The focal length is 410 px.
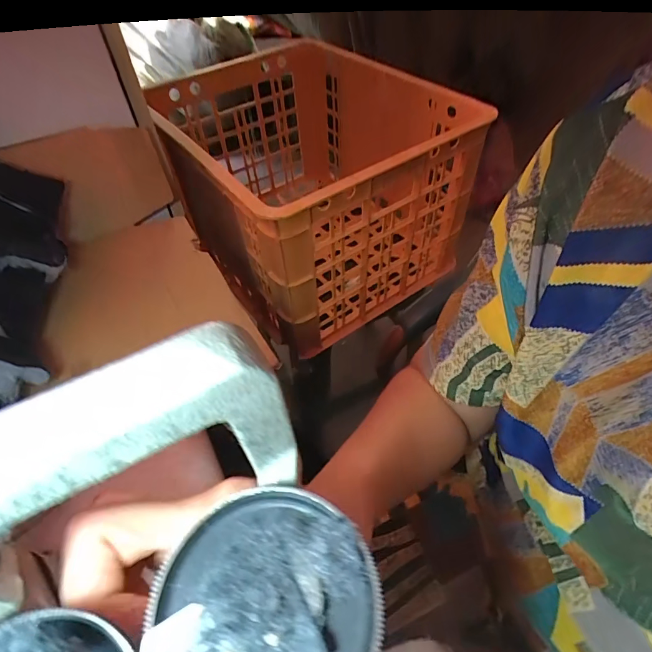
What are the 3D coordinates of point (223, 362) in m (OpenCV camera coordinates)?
(-0.024, 0.009, 0.097)

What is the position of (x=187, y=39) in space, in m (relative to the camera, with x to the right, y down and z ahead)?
(-0.457, -0.949, 1.374)

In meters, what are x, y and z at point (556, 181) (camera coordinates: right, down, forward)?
(0.118, -0.074, 0.213)

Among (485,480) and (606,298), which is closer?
(606,298)

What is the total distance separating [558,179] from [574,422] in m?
0.141

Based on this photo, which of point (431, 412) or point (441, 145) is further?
point (441, 145)

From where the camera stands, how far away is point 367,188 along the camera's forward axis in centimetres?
48.9

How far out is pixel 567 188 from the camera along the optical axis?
0.211 m

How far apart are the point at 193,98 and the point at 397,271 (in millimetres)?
443

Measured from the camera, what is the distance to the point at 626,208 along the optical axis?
0.188 metres

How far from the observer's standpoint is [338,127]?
0.849 meters

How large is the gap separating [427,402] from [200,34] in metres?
1.502

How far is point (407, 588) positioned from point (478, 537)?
81 millimetres

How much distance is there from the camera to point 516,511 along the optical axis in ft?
1.181

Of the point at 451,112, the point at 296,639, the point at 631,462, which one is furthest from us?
the point at 451,112

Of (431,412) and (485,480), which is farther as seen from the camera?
(485,480)

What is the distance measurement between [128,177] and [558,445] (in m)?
0.453

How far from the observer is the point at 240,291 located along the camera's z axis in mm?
709

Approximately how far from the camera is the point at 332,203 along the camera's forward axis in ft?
1.568

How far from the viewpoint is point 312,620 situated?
0.333ft

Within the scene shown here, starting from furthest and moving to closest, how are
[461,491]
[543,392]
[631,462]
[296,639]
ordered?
[461,491]
[543,392]
[631,462]
[296,639]

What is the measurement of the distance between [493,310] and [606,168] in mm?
103

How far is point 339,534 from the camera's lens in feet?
0.371
